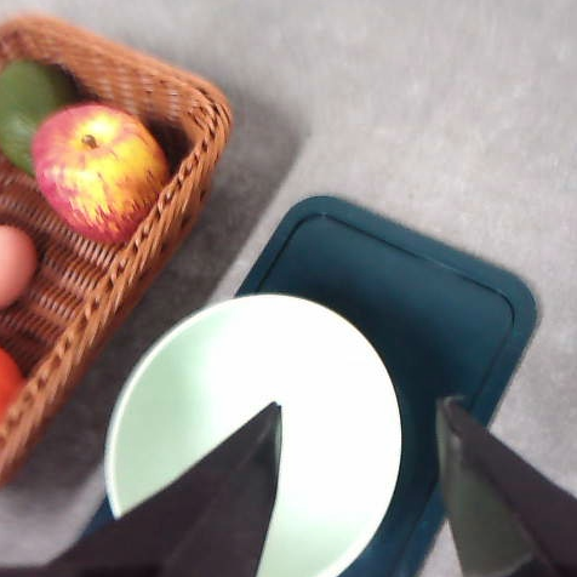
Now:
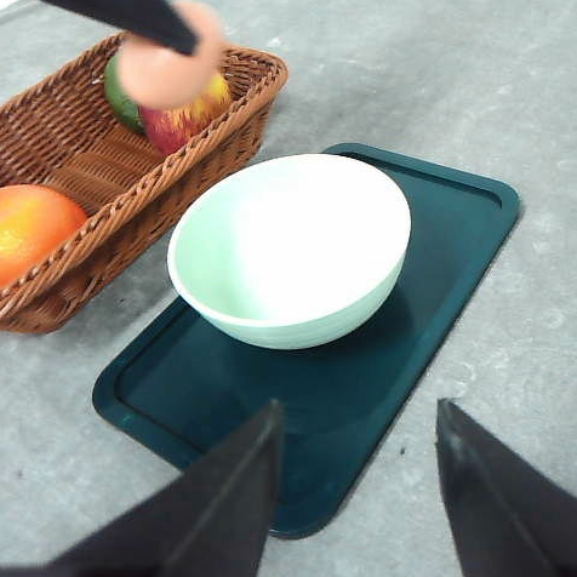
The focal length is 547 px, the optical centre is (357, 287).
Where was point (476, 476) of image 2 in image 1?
on the gripper
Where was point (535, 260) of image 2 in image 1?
[552, 397]
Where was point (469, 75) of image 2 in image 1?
[475, 61]
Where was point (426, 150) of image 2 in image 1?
[419, 204]
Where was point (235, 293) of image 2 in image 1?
hidden
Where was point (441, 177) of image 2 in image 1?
[439, 263]
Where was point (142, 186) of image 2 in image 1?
[65, 345]
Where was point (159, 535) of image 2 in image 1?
on the gripper
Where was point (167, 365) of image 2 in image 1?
hidden
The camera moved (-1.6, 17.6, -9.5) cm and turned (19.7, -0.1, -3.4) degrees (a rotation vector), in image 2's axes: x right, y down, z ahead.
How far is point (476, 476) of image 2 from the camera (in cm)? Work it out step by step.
Match in image 1: it moves with the camera, so can't triangulate
Depth ≈ 9.1 cm
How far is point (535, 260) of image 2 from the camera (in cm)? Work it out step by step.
Match in image 1: (552, 397)
Lens distortion: small
With the camera's turn undone = (552, 397) rotated by (-19.7, 0.1, 3.4) degrees = (568, 631)
Parallax in y = 631 − 260 = 371 px
Pixels from centre = 631 − 287 = 344 px
Depth = (focal length × move down − pixels from centre × move ahead) ÷ parallax = (547 × 17.6 − 344 × (-9.5)) ÷ 371 = (9627.2 − (-3268)) ÷ 371 = 12895.2 ÷ 371 = 34.8 cm
